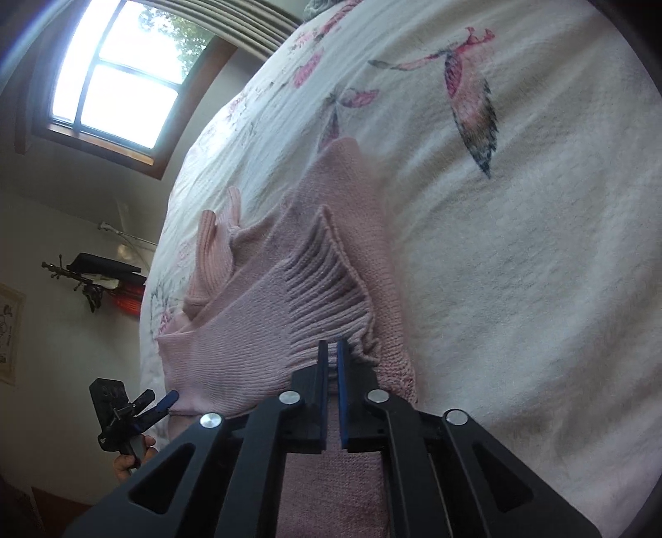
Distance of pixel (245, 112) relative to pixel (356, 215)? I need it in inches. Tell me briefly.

Straight-line distance, pixel (356, 215) to pixel (245, 112): 25.9 in.

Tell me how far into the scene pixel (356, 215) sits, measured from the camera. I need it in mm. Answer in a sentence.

Relative to the camera, pixel (356, 215) sits at a depth of 138 mm.

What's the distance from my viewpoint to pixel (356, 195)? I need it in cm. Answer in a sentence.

The range from the camera to pixel (356, 195) is 14.2 cm.

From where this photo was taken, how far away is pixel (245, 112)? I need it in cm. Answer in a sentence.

Looking through the camera, pixel (245, 112) is about 56.4 cm away.

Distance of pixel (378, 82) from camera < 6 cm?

no

